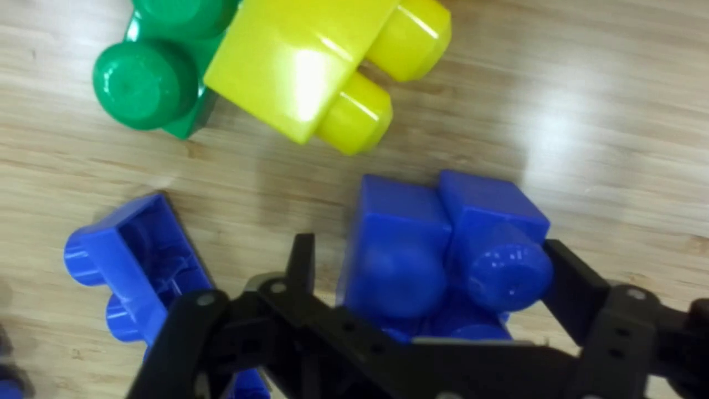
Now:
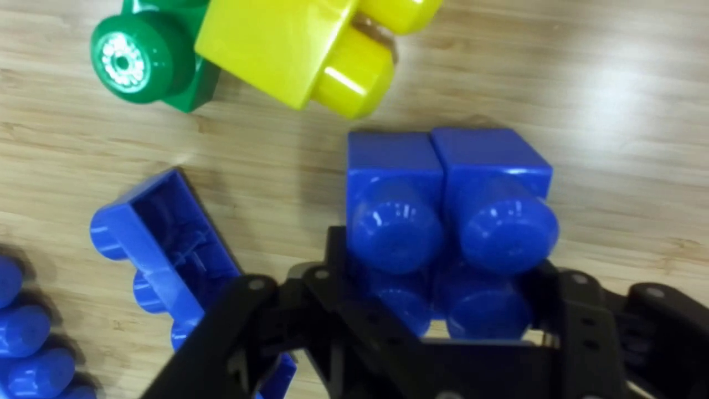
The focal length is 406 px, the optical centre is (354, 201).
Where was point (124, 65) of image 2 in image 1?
[127, 91]
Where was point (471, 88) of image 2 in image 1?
[457, 130]
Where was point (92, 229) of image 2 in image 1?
[67, 253]
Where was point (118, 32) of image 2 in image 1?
[126, 58]
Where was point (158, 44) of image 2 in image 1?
[164, 73]
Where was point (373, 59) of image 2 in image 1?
[375, 102]
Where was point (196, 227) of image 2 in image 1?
[178, 252]
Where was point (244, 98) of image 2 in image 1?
[238, 127]
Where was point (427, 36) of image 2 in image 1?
[420, 81]
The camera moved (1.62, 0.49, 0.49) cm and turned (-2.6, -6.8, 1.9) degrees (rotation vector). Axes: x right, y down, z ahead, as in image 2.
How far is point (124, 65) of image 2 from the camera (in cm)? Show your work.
In image 1: (127, 91)
Lens distortion: small
Without the rotation = (127, 91) rotated by (2.6, 6.8, -1.9) degrees = (181, 84)
Disparity in x = 181 - 124 = 57 px
Pixels from centre = 181 - 354 = -173 px
Depth = (focal length * move right - pixels from centre * move ahead) / disparity = (406 * 1.62 - (-173) * 0.49) / 57 = (657.72 - (-84.77)) / 57 = 742.49 / 57 = 13.0 cm
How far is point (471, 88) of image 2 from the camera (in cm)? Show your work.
In image 1: (457, 130)
Lens distortion: small
Without the rotation = (457, 130) rotated by (2.6, 6.8, -1.9) degrees = (509, 103)
Disparity in x = 509 - 471 = 38 px
Pixels from centre = 509 - 354 = 155 px
Depth = (focal length * move right - pixels from centre * move ahead) / disparity = (406 * 1.62 - 155 * 0.49) / 38 = (657.72 - 75.95) / 38 = 581.77 / 38 = 15.3 cm
